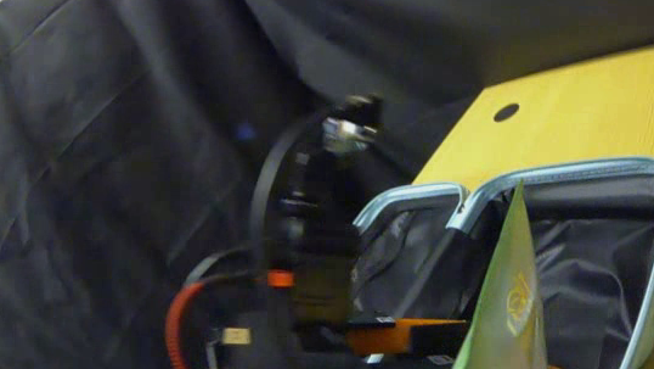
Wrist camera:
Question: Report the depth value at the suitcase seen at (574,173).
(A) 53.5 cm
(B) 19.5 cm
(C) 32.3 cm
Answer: C

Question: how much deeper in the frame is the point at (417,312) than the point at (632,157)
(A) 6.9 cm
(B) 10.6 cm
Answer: B

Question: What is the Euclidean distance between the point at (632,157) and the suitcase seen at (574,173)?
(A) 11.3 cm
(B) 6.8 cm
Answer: B

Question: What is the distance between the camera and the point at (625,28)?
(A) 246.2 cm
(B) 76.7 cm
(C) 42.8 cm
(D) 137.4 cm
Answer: C

